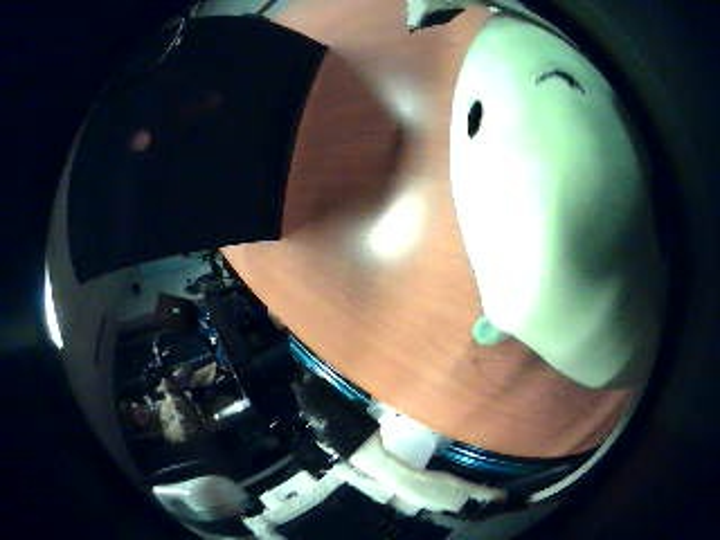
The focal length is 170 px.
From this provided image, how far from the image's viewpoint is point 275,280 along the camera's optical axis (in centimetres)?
25.4

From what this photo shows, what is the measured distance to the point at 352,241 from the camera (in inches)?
5.50

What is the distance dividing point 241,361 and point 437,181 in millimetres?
784

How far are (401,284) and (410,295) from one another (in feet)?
0.03

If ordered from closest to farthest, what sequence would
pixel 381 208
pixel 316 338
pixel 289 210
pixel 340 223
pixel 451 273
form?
pixel 451 273
pixel 381 208
pixel 340 223
pixel 289 210
pixel 316 338

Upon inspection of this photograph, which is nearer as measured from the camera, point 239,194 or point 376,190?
point 376,190

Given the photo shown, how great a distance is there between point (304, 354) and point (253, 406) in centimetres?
51.9

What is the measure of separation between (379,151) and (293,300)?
0.678ft

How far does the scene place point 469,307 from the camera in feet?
0.30

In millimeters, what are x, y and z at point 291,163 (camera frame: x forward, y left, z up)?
(172, 77, 121)

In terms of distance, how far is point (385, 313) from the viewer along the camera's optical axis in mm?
132

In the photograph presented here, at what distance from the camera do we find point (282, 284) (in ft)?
0.79

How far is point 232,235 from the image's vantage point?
6.34 inches

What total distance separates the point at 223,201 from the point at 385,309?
0.613 ft

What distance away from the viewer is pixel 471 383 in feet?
0.31

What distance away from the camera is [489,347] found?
8.5 cm

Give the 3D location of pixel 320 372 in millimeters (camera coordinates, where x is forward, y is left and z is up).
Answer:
(308, 75, -218)

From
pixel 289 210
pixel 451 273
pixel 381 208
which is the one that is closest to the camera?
pixel 451 273

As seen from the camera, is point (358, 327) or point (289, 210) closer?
point (358, 327)

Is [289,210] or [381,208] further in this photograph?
[289,210]

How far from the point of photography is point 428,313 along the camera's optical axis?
0.359 ft

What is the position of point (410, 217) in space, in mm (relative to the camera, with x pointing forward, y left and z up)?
(105, -35, 32)

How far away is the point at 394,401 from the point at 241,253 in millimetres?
424
